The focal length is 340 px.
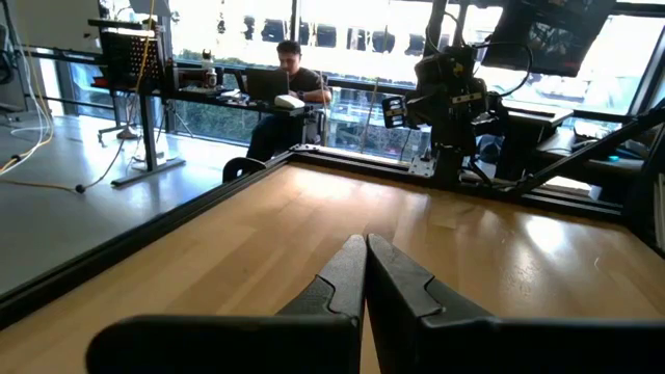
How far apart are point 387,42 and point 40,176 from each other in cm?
308.6

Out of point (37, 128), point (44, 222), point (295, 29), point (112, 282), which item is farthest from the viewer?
point (37, 128)

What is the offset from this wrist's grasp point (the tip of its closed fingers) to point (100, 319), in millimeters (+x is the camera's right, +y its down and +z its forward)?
(-226, 99, 196)

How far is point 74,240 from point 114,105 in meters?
2.389

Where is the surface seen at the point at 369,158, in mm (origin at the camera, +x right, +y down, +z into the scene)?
(84, -80, 834)

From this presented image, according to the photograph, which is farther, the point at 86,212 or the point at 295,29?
the point at 295,29

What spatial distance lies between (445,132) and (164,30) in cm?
241.2

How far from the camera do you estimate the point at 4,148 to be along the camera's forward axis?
3173 millimetres

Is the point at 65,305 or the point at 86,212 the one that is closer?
the point at 65,305

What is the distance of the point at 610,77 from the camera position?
2.552 metres

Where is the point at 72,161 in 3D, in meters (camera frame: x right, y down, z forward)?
(-2.450, -0.271, 3.095)

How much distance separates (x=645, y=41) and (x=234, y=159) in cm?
317.6

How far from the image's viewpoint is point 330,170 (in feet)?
2.557

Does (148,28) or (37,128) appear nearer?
(148,28)

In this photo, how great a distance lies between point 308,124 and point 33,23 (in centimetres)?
309.6

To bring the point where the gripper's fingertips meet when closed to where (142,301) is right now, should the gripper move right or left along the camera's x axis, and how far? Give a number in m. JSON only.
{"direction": "left", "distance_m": 0.202}

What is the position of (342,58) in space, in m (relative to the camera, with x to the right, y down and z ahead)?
(0.060, -1.166, 2.965)

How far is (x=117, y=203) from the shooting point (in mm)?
2446

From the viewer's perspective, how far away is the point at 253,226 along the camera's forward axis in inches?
19.39

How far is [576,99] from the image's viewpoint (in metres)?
2.680

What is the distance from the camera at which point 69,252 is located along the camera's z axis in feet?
5.987

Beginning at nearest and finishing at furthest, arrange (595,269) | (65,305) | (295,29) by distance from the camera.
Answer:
1. (65,305)
2. (595,269)
3. (295,29)

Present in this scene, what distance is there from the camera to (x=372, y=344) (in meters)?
0.312

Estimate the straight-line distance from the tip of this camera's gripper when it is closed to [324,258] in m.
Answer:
0.336

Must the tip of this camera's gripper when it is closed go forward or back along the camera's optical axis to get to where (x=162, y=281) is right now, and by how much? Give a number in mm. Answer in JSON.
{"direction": "forward", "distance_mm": 253}

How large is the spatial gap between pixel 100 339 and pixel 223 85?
3.072m

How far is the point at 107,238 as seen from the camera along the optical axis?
2.008 metres
